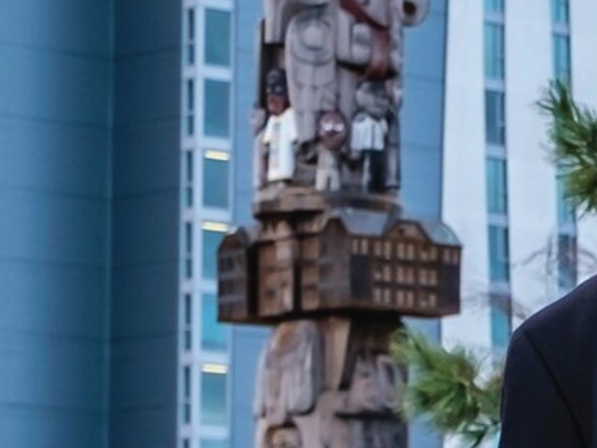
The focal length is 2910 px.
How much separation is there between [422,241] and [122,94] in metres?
44.4

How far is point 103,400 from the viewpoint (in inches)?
2291

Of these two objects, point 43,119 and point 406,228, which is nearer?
point 406,228

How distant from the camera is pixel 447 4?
6111 centimetres

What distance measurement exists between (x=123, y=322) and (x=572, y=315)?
181 ft

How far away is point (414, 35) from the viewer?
62.3 metres

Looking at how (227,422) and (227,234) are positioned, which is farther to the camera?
(227,422)

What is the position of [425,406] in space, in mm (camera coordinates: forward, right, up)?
(11126, 485, -698)

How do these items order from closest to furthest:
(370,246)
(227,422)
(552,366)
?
(552,366) → (370,246) → (227,422)

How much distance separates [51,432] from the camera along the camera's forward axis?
5739 centimetres

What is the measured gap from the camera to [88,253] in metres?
58.8

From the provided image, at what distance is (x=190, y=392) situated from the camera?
56.7 m

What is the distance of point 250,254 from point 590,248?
157 feet

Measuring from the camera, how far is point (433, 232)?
15.0 meters

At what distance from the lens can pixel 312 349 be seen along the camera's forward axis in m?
14.7

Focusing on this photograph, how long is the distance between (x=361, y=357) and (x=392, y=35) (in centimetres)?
166

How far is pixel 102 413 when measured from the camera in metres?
58.1

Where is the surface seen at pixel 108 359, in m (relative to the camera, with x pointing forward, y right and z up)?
(58.31, -3.78, -2.70)

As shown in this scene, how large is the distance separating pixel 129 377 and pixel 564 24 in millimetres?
12842

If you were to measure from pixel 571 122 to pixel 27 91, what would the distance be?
48.5 metres

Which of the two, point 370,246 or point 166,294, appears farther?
point 166,294

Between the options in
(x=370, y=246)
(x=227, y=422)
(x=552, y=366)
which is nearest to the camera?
(x=552, y=366)

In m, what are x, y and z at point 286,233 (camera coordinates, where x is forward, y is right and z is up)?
(14.78, -0.06, -0.05)
